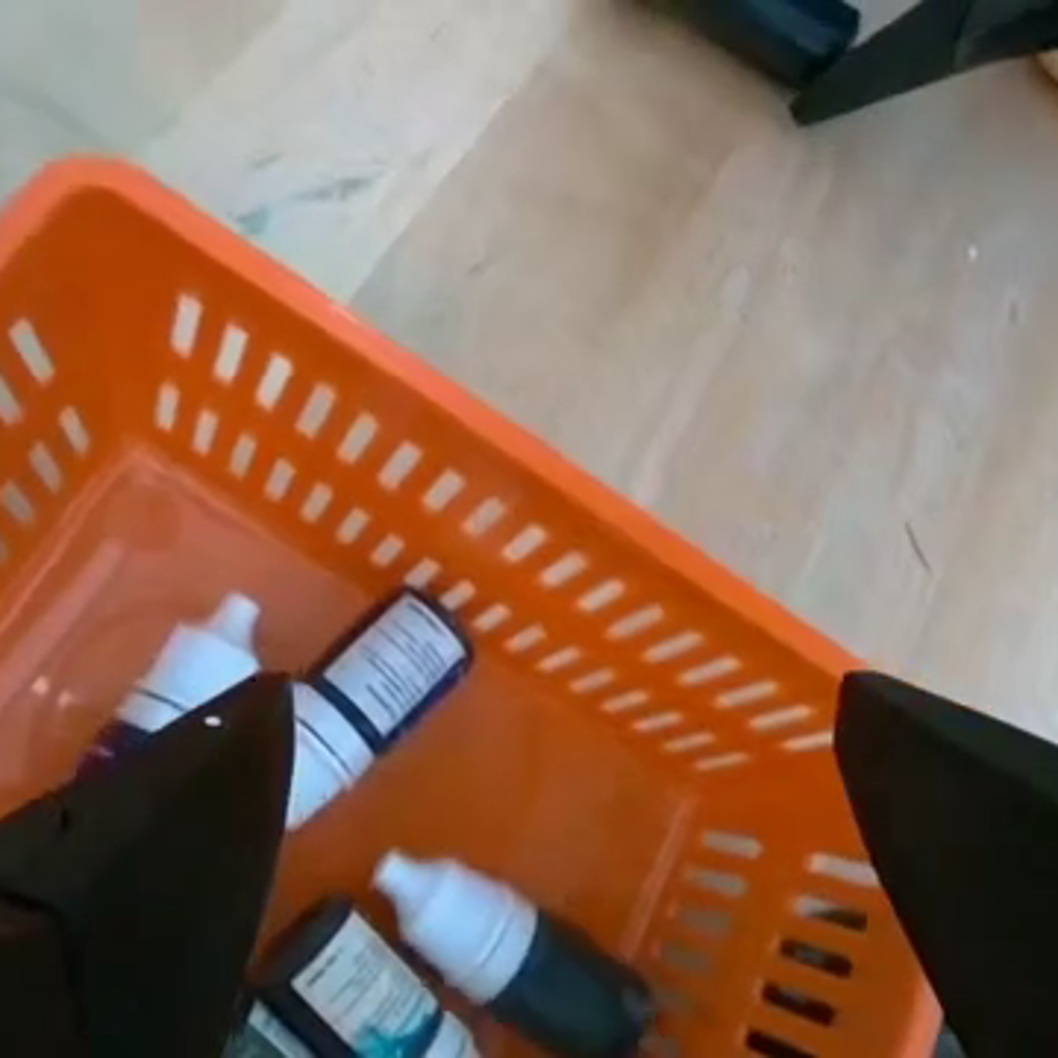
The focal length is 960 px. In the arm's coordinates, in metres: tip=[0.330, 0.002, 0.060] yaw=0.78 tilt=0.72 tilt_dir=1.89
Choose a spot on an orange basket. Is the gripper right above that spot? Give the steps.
Orange basket: pixel (498, 592)
Going straight down, the gripper lands at: (402, 742)
Gap right in the image ≈ 0.008 m
Gap up in the image ≈ 0.022 m
Image right, in the arm's axes = (cos(yaw), sin(yaw)) = (cos(0.78), sin(0.78)) = (0.711, 0.703)
Image up, in the arm's axes = (-sin(yaw), cos(yaw)) = (-0.703, 0.711)
Move = gap right · image right + gap up · image up = 0.008 · (0.711, 0.703) + 0.022 · (-0.703, 0.711) = (-0.010, 0.021) m
Target = tip + move = (0.330, 0.002) + (-0.010, 0.021) = (0.320, 0.023) m
Distance to move = √((-0.010)² + 0.021²) = 0.023 m
Lined up (within 0.02 m)? 0.023 ≥ 0.02, so no
